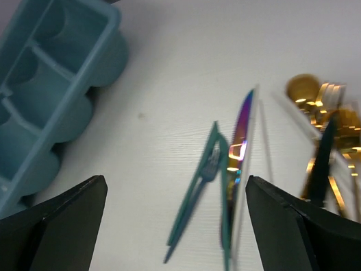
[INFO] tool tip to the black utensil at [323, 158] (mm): 226
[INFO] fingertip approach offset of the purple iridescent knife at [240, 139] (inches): 6
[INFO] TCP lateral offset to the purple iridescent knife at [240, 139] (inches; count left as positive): -3
